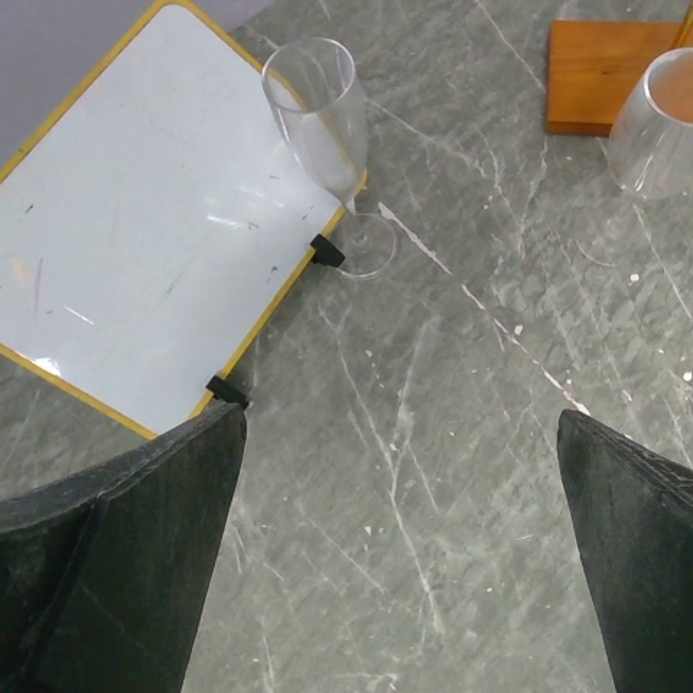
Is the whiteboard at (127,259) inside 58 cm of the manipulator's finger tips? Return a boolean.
true
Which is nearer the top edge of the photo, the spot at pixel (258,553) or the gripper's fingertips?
the gripper's fingertips
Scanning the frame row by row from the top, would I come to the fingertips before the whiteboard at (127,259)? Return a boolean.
false
